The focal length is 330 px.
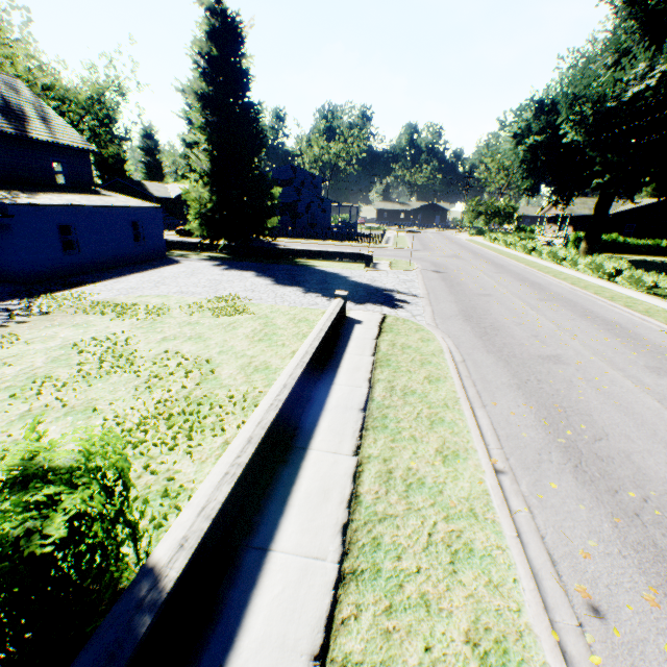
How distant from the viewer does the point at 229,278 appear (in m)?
18.3

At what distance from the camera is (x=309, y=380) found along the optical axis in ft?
24.6

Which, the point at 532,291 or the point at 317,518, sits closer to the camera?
the point at 317,518

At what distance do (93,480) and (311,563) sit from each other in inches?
95.2

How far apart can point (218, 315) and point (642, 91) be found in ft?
106

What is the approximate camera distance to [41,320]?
35.8ft

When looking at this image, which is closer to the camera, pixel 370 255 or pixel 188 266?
pixel 188 266

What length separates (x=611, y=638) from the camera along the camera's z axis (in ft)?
10.7

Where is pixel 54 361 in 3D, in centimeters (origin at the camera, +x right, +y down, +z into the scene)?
(-690, 68, 826)

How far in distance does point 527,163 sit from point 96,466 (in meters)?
38.7

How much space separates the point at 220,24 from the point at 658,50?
3078 cm

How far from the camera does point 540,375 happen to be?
8.64 meters

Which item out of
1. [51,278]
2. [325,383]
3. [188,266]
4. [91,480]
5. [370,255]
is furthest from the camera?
[370,255]

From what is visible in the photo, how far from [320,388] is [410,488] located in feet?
10.2

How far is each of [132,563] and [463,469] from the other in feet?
14.8

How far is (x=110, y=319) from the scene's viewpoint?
1116 centimetres

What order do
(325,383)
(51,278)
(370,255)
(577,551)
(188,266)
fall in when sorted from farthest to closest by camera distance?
(370,255), (188,266), (51,278), (325,383), (577,551)

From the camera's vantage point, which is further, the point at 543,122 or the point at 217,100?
the point at 543,122

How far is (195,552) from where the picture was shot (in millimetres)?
3154

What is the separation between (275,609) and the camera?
329 centimetres

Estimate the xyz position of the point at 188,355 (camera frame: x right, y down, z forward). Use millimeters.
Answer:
(-3862, 595, 8859)

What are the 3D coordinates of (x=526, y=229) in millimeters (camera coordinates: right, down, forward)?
(37245, -19978, 64250)

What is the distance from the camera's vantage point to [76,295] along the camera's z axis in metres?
13.9
